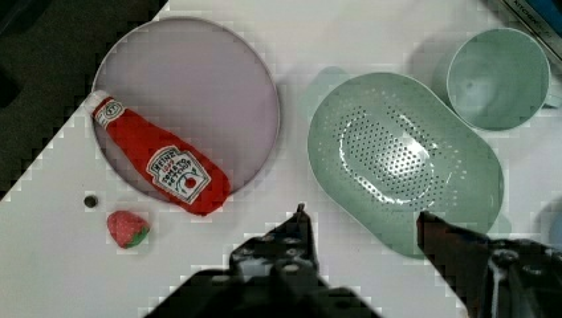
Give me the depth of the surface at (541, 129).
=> Approx. 0.588 m.
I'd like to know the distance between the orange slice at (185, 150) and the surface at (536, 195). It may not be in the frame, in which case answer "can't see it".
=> can't see it
